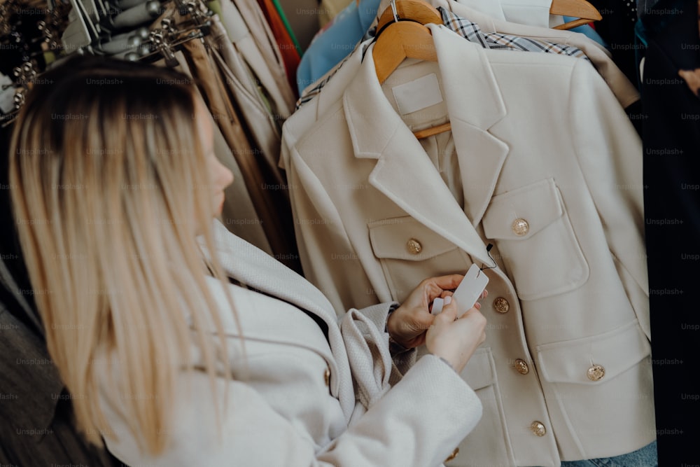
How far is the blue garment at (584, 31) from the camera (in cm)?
103.2
